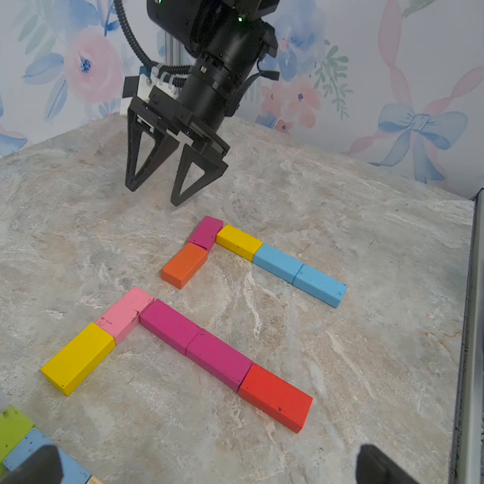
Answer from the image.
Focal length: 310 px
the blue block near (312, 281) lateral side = Right.
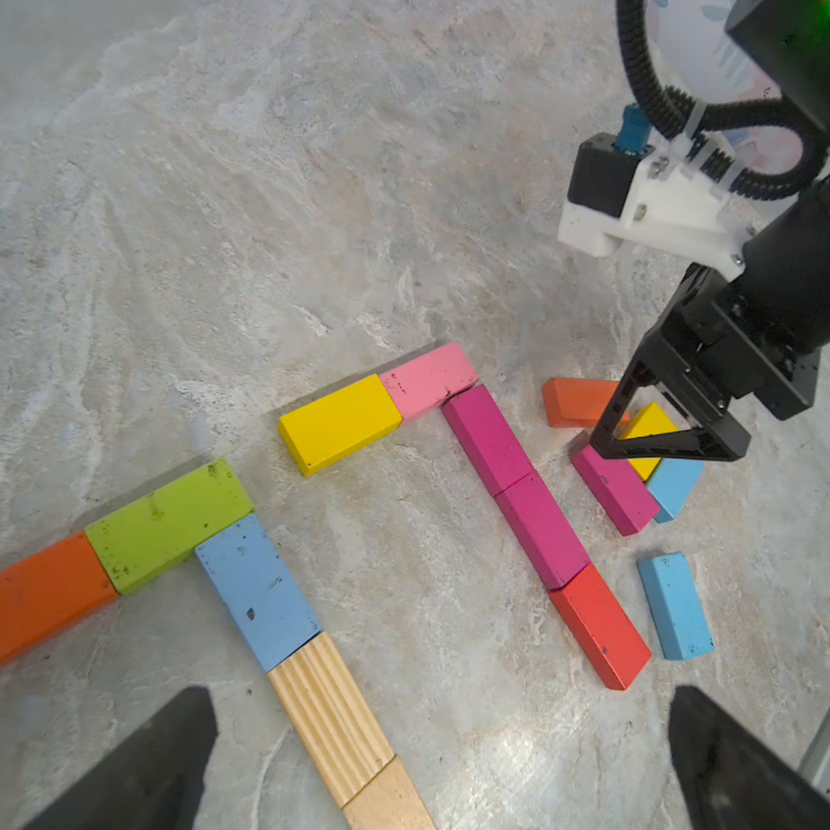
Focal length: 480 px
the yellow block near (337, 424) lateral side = Left.
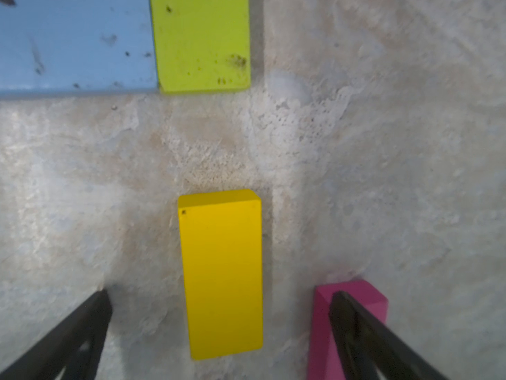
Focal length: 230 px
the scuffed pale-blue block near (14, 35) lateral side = Left.
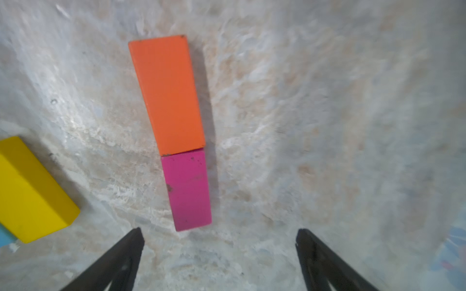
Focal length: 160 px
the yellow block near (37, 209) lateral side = Left.
